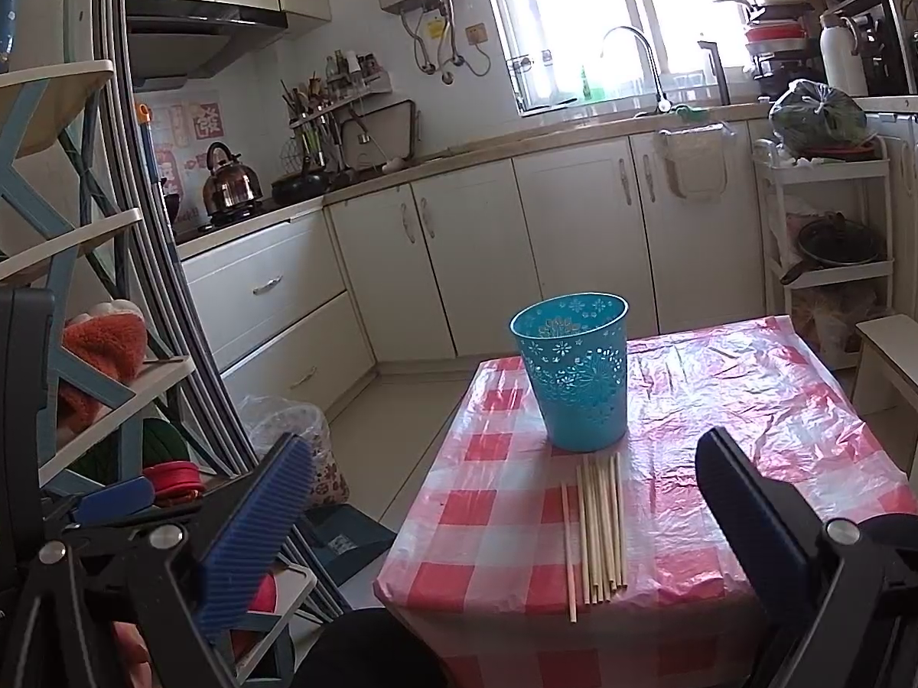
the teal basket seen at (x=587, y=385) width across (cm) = 11
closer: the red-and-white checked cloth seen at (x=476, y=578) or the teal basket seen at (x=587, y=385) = red-and-white checked cloth
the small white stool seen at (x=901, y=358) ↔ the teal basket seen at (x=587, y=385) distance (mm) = 768
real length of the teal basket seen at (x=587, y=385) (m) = 0.19
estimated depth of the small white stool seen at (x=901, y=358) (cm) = 71
